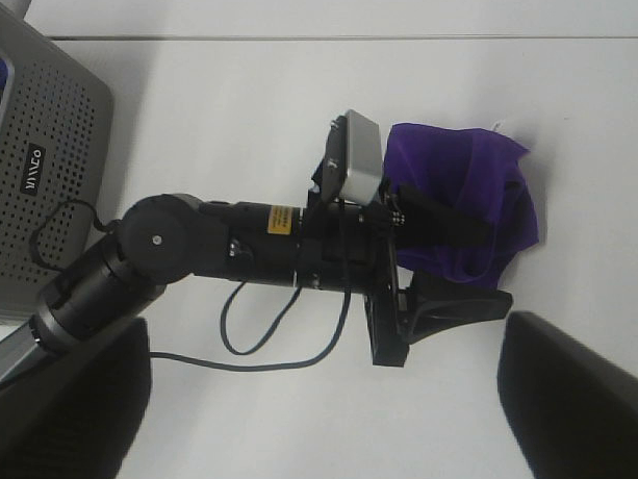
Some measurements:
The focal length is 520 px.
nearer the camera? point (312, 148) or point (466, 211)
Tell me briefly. That would be point (466, 211).
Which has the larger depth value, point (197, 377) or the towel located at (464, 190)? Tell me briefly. Point (197, 377), by depth.
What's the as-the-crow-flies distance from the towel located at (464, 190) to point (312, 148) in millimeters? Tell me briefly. Estimated: 185 mm.
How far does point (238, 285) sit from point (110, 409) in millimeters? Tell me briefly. About 465 mm.
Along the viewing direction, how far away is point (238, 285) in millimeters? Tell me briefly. It's roughly 563 mm from the lens.
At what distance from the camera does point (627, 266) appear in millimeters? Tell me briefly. It's 441 mm away.
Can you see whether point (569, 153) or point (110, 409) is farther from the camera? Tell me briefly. The more distant is point (569, 153).
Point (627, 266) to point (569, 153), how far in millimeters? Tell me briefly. About 113 mm apart.
